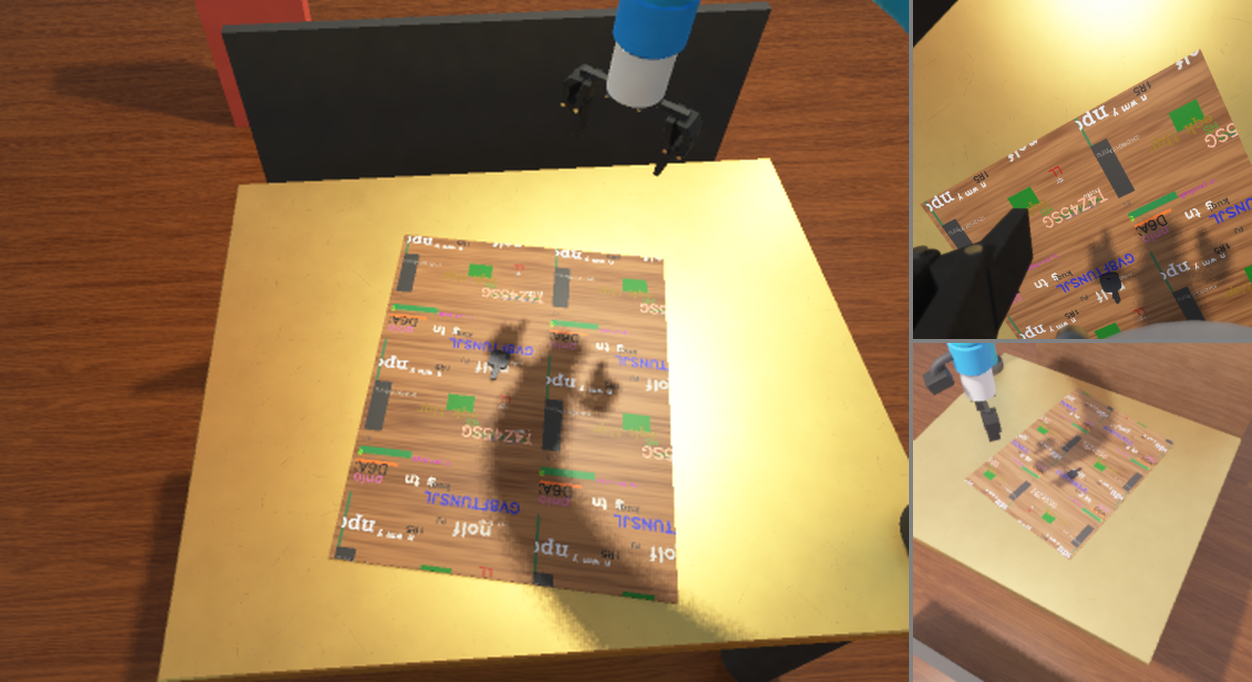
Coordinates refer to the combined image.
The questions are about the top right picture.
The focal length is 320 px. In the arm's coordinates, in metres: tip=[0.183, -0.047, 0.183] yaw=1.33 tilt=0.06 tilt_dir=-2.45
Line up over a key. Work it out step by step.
Key: pixel (1111, 285)
Spot straight below the gripper: (1135, 142)
Offset right in the image ≈ -0.027 m
Offset up in the image ≈ -0.169 m
Image right, in the arm's axes = (cos(yaw), sin(yaw)) = (cos(1.33), sin(1.33)) = (0.238, 0.971)
Image up, in the arm's axes = (-sin(yaw), cos(yaw)) = (-0.971, 0.238)
Move = offset right · image right + offset up · image up = -0.027 · (0.238, 0.971) + (-0.169) · (-0.971, 0.238) = (0.158, -0.066) m
New position = tip + move = (0.183, -0.047) + (0.158, -0.066) = (0.341, -0.113) m
Length of the move = √(0.158² + (-0.066)²) = 0.171 m
Lined up before moving (within 0.02 m)? 0.171 ≥ 0.02, so no
